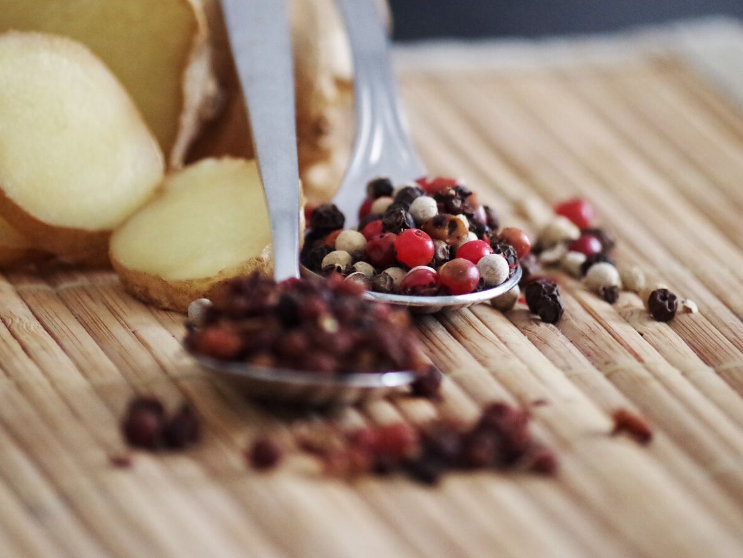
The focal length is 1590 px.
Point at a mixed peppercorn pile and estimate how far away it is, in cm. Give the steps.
Position in the image: (422, 447)
Endpoints: (248, 453), (550, 450)
Apparent span = sqrt((550 - 248)^2 + (453 - 450)^2) = 302 px
Real span: about 3.8 cm
Distance from the camera = focal length * real span / apparent span = 1590 * 3.8 / 302 = 20.0 cm
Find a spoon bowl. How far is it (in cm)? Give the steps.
Position in the image: (437, 300)
Endpoints: (303, 275), (512, 287)
Apparent span = sqrt((512 - 303)^2 + (287 - 275)^2) = 209 px
Real span: about 3.0 cm
Distance from the camera = focal length * real span / apparent span = 1590 * 3.0 / 209 = 22.8 cm
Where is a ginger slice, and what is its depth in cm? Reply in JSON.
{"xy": [53, 141], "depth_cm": 23.7}
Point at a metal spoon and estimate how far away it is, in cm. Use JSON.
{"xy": [278, 163], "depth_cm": 23.3}
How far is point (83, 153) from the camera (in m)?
0.239
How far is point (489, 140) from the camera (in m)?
0.303
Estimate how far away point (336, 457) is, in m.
0.198
